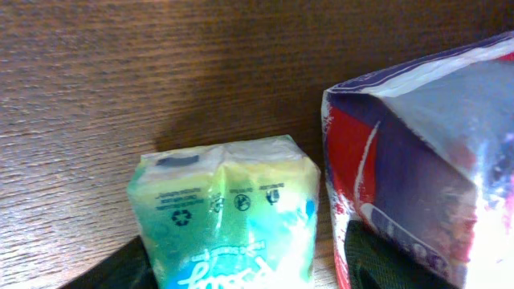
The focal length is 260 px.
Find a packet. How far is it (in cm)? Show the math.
Position in the image: (223, 197)
Edge pixels: (136, 214), (316, 211)
Size in pixels = √((316 − 136)² + (214 − 211)²) = 180 px
Physical size ≈ 4.7 cm
Distance from the camera = focal length × physical size ÷ size in pixels = 260 × 4.7 ÷ 180 = 6.8 cm
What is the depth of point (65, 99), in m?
0.076
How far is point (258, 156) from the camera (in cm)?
7.2
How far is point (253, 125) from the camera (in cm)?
9.2
